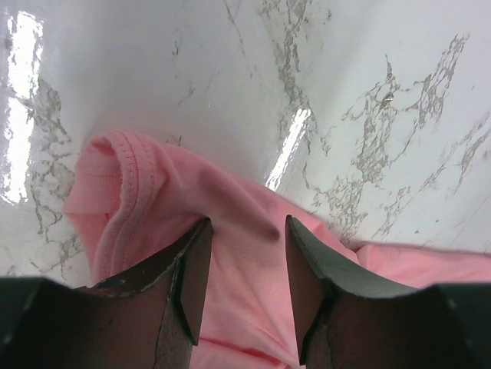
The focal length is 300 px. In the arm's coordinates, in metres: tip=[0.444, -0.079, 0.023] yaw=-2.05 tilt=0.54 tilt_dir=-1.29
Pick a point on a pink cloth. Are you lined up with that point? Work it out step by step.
Pink cloth: pixel (140, 191)
Spot straight below the gripper: (246, 223)
Offset right in the picture ~ -0.045 m
Offset up in the picture ~ 0.035 m
Picture right, in the arm's axes = (cos(yaw), sin(yaw)) = (cos(-2.05), sin(-2.05)) = (-0.461, -0.887)
Picture up, in the arm's axes = (-sin(yaw), cos(yaw)) = (0.887, -0.461)
Move = offset right * picture right + offset up * picture up = -0.045 * (-0.461, -0.887) + 0.035 * (0.887, -0.461) = (0.052, 0.024) m
New position = tip + move = (0.444, -0.079) + (0.052, 0.024) = (0.496, -0.055) m
Distance to move = sqrt(0.052**2 + 0.024**2) = 0.057 m
Lined up (within 0.02 m)? 0.057 >= 0.02, so no
